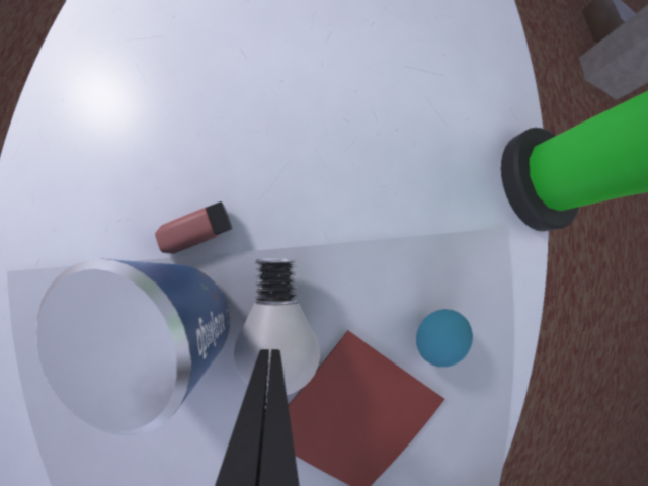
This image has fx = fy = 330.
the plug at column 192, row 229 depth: 0.200 m
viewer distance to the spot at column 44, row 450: 0.178 m
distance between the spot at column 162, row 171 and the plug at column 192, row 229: 0.057 m
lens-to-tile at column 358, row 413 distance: 0.217 m
